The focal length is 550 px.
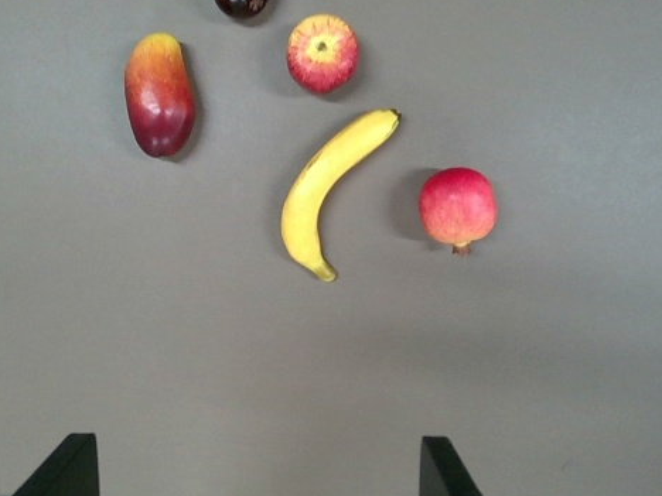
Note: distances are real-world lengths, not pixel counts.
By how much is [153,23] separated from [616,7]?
0.475m

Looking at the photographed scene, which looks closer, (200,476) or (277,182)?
(277,182)

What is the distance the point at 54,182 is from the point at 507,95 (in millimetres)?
496

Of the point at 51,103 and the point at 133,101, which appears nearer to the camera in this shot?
the point at 133,101

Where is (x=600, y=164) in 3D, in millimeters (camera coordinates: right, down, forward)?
(285, -89, 602)

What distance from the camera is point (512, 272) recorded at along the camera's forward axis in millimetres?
616

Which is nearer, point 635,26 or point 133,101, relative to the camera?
point 133,101

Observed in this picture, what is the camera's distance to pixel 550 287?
619mm

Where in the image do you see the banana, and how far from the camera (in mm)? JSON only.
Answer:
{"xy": [310, 197], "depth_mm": 561}

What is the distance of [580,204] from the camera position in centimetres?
60.7

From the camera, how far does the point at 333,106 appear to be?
585mm

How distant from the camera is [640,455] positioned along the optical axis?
651 mm

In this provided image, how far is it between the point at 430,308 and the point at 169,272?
295mm

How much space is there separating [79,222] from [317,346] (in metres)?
0.301

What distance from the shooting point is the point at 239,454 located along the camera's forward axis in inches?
25.13

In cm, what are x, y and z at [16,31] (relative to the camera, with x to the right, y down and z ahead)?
(-33.4, -23.0, 56.0)

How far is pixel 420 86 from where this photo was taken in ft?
1.918

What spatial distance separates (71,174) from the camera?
0.585 meters
